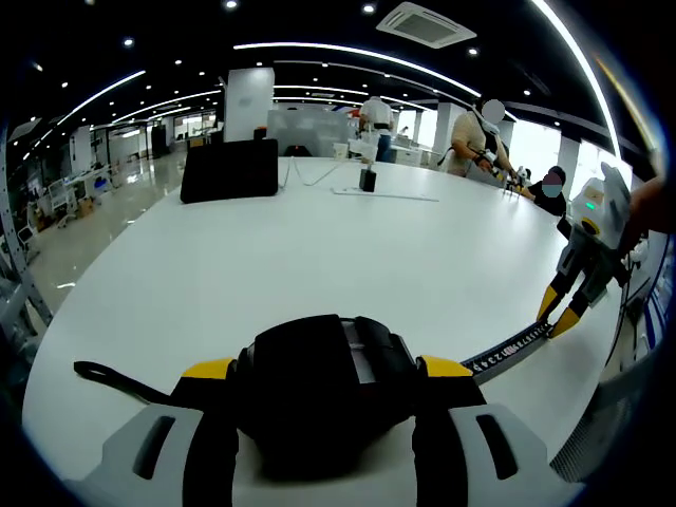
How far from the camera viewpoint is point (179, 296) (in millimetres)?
198

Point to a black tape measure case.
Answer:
[321, 377]

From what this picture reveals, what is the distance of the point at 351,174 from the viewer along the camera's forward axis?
746 millimetres

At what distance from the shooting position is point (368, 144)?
0.912 meters

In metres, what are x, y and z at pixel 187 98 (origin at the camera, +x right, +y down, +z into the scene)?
(-3.813, -4.145, 3.777)

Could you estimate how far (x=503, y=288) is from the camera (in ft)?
0.840

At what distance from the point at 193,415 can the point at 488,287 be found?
335 millimetres

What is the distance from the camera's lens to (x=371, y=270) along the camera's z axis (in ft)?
0.887

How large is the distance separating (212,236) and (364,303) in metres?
0.249

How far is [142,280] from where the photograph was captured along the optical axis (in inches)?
8.15

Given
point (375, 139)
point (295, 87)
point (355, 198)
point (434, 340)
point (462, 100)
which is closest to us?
point (434, 340)

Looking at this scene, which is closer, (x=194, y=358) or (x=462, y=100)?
(x=194, y=358)

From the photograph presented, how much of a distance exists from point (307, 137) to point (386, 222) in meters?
0.962

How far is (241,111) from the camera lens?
391.2cm

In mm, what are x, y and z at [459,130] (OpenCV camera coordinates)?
(873, -875, 1178)

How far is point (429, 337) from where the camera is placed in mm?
187

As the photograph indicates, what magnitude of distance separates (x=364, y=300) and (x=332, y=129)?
1189 millimetres

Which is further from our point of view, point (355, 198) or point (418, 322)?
point (355, 198)
